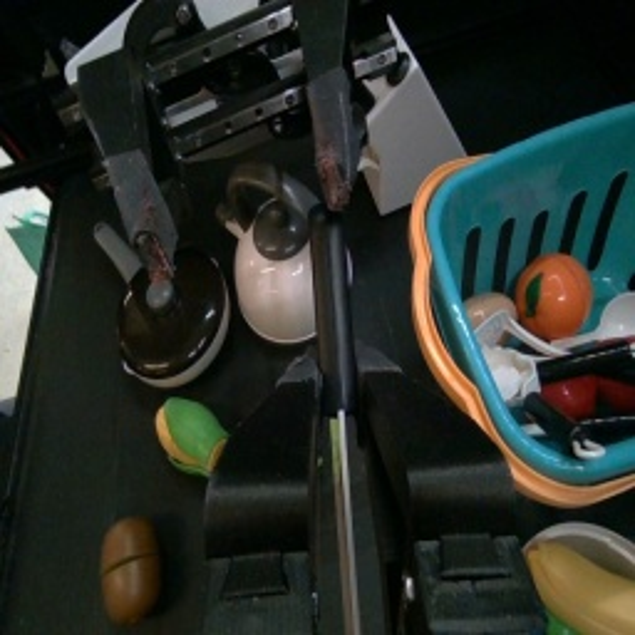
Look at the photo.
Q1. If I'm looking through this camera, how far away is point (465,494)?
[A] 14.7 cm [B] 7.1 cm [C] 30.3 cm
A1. [B]

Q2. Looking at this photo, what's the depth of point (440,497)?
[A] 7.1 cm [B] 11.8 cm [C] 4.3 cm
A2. [A]

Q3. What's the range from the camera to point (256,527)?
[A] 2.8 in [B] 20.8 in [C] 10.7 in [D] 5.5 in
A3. [A]

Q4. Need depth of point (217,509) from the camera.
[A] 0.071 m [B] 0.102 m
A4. [A]

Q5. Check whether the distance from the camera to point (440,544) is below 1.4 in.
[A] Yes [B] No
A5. [B]

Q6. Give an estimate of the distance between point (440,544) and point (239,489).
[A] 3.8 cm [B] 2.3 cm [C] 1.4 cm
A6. [A]

